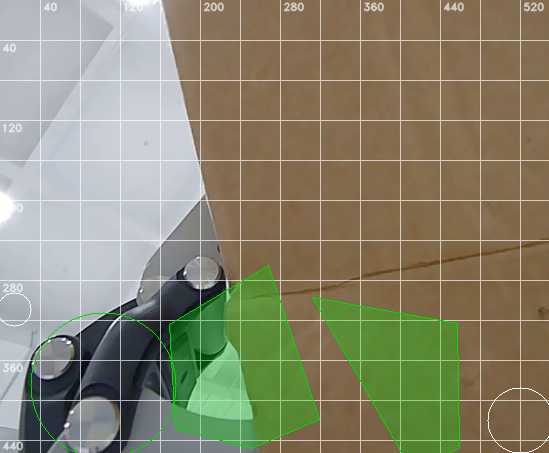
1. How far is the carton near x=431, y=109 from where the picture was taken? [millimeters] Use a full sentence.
The carton near x=431, y=109 has a depth from the camera of 107 millimetres.
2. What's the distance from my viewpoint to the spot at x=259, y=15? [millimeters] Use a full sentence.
Relative to the camera, the spot at x=259, y=15 sits at a depth of 117 millimetres.
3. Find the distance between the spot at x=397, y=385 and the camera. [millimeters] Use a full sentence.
From where the picture was taken, the spot at x=397, y=385 is about 110 millimetres away.
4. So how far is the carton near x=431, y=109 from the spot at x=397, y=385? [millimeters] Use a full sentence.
Between the carton near x=431, y=109 and the spot at x=397, y=385, the distance is 74 millimetres.
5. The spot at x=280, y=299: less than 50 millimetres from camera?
no
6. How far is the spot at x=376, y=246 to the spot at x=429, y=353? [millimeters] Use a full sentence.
The vector from the spot at x=376, y=246 to the spot at x=429, y=353 has a length of 30 millimetres.
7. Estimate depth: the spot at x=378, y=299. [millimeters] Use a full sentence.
Measured from the camera, the spot at x=378, y=299 is 111 millimetres away.
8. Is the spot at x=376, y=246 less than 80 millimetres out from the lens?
no
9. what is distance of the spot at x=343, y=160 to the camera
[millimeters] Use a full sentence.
The image puts the spot at x=343, y=160 at a depth of 113 millimetres.
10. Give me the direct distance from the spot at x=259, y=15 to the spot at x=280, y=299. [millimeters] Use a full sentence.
From the spot at x=259, y=15 to the spot at x=280, y=299 it is 89 millimetres.
